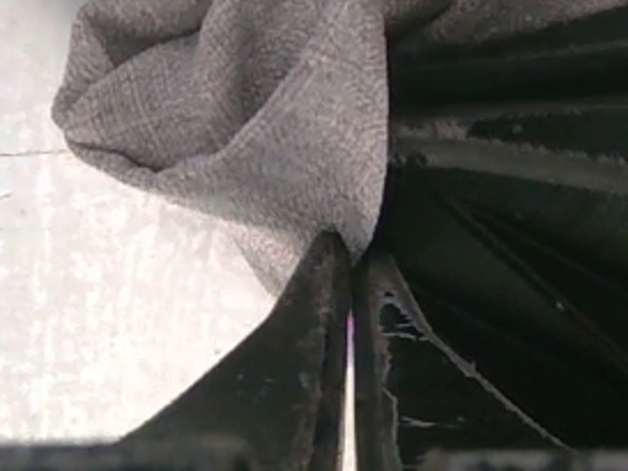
Prompt: Distance from the point at x=525, y=67 to the crumpled napkin at x=286, y=49?
Response: 33 millimetres

Prompt: Distance from the point at x=337, y=10 to the point at x=389, y=31?
Response: 14 millimetres

Prompt: Distance from the point at x=102, y=1 to the point at x=217, y=184?
Response: 33 millimetres

Prompt: Distance from the point at x=54, y=251 to the point at x=63, y=311?
Response: 15 millimetres

